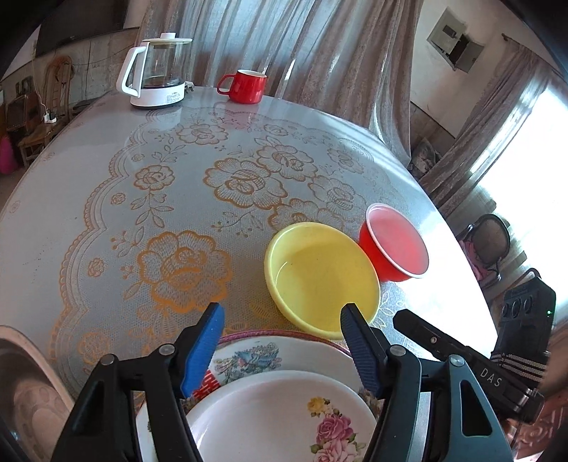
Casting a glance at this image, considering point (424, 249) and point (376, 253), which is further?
point (424, 249)

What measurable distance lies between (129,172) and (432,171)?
8.475 ft

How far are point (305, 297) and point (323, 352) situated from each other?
72 mm

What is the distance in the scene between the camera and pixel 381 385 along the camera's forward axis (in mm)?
61

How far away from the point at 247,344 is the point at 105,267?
15.4 centimetres

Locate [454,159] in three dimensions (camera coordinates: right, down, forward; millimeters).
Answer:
(1806, -929, 1600)

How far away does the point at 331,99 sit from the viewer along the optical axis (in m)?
1.37

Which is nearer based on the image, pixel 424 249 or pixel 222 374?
pixel 222 374

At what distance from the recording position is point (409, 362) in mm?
63

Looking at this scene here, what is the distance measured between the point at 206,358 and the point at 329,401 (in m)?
0.11

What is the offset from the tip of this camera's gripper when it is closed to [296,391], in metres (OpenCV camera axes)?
(0.010, 0.066, 0.000)

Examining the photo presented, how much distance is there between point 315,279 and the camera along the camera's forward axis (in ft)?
0.74

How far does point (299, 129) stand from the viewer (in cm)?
46.4

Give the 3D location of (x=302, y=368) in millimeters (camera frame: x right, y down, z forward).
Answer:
(15, 85, 137)

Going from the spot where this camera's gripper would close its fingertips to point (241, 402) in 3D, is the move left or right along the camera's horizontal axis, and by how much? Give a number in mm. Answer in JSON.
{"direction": "left", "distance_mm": 26}

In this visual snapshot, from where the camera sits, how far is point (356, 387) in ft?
0.45

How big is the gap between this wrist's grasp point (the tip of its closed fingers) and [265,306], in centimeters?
6.9

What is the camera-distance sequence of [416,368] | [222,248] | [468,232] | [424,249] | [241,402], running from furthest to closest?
[468,232] → [424,249] → [222,248] → [241,402] → [416,368]

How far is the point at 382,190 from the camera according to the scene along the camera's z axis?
16.69 inches

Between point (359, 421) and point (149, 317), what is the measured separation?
0.19m

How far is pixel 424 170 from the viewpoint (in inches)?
79.06

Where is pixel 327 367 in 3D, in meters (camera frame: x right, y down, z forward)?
(0.033, 0.087, 0.140)

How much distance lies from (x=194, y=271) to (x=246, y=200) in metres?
0.12

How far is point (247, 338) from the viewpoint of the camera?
0.13 meters

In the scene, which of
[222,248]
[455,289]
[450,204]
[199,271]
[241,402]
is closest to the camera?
[241,402]

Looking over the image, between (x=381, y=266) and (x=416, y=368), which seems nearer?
(x=416, y=368)

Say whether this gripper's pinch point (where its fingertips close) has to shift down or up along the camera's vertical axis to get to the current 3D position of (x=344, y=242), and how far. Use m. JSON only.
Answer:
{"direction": "up", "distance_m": 0.041}
